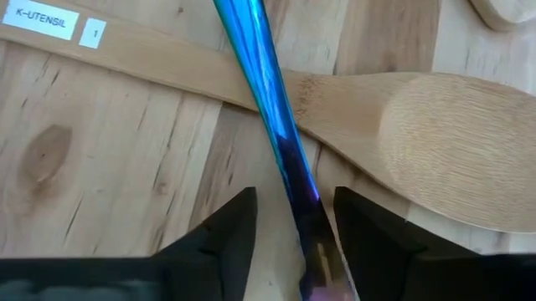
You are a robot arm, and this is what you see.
If a right-to-left scan line sweeps across the photo, does it pass the gripper before or after the wooden spoon near (432, 130)?
after
From the camera's view, which way should the slim iridescent blue-purple utensil near (327, 280) be slid if it is meant to get closer to the wooden spoon near (432, 130) sideways: left or right?
right
